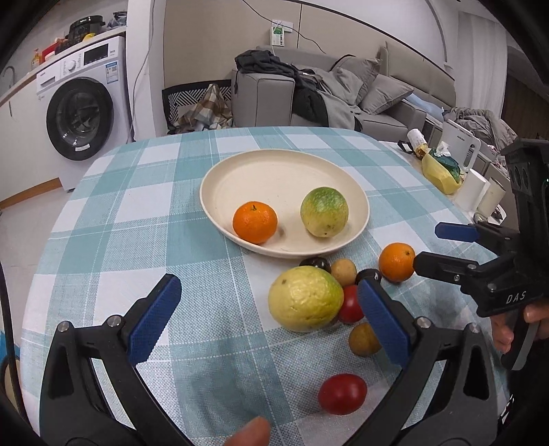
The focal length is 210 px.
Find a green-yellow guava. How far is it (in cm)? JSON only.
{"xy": [324, 211], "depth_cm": 21.8}
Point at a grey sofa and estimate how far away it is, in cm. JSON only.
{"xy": [386, 124], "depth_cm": 134.6}
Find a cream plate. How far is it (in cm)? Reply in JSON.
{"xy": [240, 178], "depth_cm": 31.8}
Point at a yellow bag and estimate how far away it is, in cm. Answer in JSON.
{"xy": [441, 172], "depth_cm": 57.7}
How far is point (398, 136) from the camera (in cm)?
145.2
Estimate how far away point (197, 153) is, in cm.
39.7
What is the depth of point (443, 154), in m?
0.66
